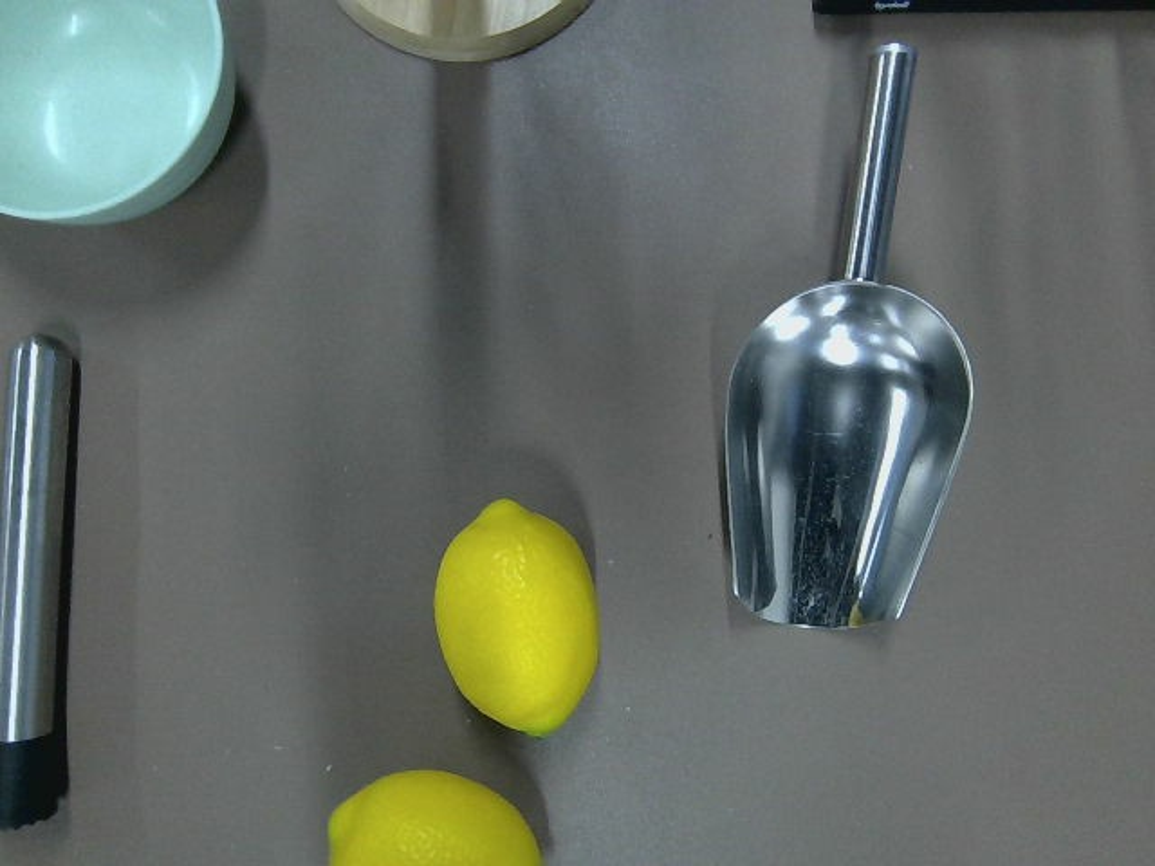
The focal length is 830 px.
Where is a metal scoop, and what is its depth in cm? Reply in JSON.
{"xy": [849, 414], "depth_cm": 34.0}
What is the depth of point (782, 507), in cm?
34.9
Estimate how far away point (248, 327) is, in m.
0.381
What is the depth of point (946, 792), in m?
0.360
